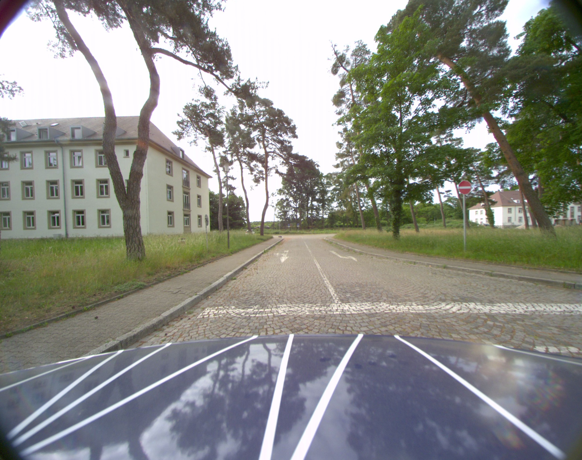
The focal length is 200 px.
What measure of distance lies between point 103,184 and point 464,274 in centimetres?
3326

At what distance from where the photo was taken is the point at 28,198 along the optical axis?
24008mm

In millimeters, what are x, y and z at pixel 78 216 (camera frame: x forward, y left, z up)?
(24082, 25197, 1870)

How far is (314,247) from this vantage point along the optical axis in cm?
1728

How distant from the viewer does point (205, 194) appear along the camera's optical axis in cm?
3830

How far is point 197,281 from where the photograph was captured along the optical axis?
6.50 meters

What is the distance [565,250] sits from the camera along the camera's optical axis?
6542mm

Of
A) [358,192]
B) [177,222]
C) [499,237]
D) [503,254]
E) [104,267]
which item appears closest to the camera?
[104,267]

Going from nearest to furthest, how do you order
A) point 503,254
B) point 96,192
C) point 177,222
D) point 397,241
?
point 503,254 → point 397,241 → point 96,192 → point 177,222

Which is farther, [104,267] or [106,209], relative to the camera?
[106,209]

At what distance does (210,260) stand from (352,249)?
9.65 metres

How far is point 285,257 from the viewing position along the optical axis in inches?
453

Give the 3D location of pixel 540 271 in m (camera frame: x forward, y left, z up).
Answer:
(6.46, -7.85, -1.24)

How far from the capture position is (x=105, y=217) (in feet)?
82.8

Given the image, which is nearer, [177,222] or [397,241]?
[397,241]

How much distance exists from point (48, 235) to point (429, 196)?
38799 mm

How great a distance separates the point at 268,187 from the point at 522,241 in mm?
25696

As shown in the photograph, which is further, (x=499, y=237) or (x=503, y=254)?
(x=499, y=237)

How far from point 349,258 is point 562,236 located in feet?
24.4

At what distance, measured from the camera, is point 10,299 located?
4189 millimetres

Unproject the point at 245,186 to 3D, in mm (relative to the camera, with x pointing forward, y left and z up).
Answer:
(35735, 8218, 7977)

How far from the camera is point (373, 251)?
43.6 feet

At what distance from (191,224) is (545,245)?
118ft
